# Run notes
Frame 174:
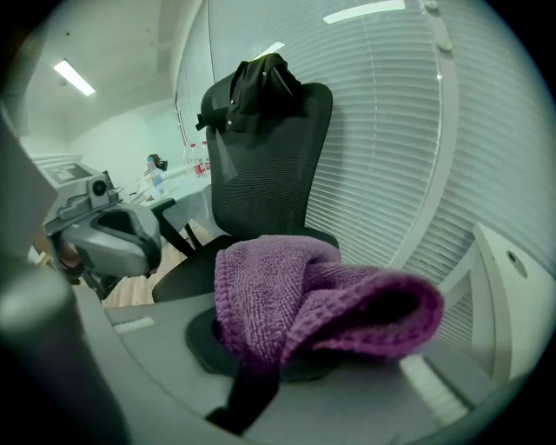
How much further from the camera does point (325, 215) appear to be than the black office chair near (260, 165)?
8.6 centimetres
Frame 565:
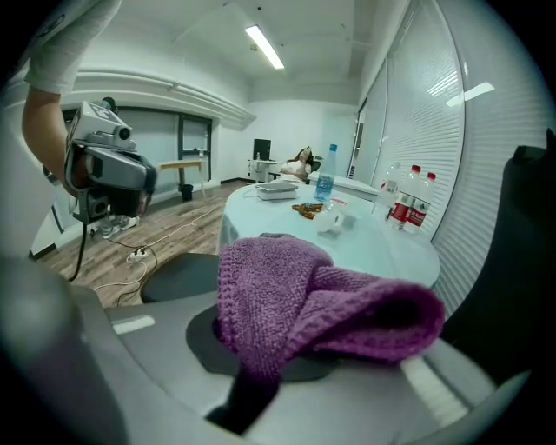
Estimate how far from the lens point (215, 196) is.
270.7 centimetres
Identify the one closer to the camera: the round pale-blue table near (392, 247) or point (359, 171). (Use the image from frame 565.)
the round pale-blue table near (392, 247)
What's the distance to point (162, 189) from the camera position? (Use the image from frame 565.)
228.3 centimetres
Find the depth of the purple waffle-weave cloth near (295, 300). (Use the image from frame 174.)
6.7 centimetres
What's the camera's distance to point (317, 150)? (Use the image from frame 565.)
314.8 centimetres
